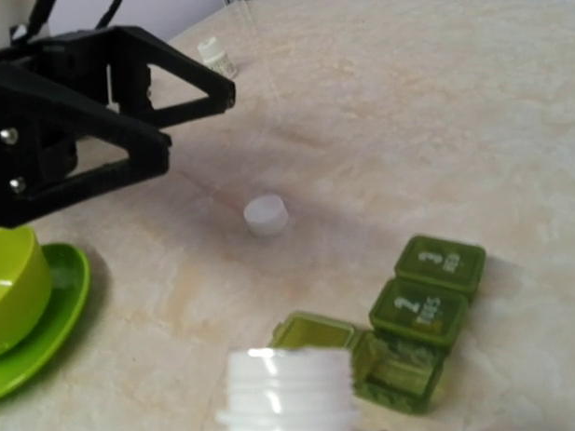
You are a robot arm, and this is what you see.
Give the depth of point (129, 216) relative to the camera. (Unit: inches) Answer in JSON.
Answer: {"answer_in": 15.6}
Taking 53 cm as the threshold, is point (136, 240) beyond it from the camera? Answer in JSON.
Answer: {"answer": false}
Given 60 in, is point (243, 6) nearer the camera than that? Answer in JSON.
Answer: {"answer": true}
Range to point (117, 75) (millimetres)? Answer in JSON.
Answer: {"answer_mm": 267}
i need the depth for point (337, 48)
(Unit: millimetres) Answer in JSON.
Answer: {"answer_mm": 523}
